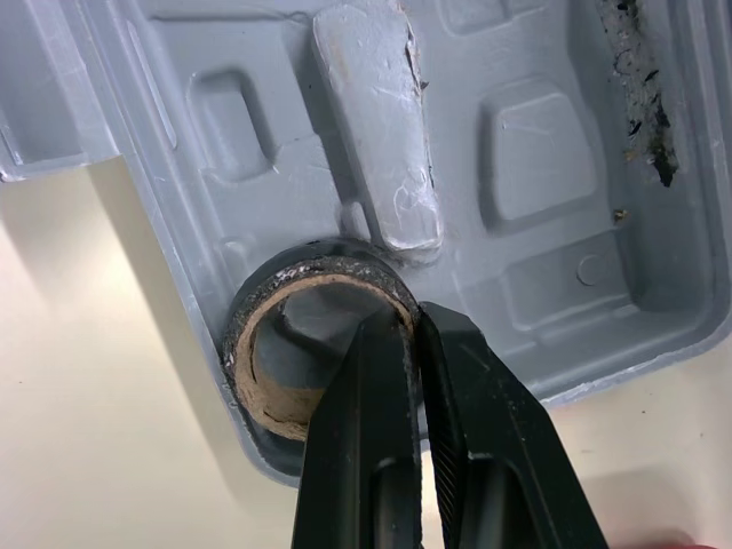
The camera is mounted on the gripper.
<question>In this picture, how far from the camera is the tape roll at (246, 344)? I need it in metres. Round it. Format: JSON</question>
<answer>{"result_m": 0.09}</answer>
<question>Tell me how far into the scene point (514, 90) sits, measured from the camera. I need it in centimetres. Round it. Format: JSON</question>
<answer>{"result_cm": 10}</answer>
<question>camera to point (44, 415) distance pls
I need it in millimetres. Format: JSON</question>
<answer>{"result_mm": 115}</answer>
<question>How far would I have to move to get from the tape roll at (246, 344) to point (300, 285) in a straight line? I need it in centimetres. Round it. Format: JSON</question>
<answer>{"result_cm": 2}</answer>
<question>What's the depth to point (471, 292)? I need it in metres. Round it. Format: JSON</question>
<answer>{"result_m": 0.11}</answer>
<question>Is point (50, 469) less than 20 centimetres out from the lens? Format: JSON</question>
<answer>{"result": true}</answer>
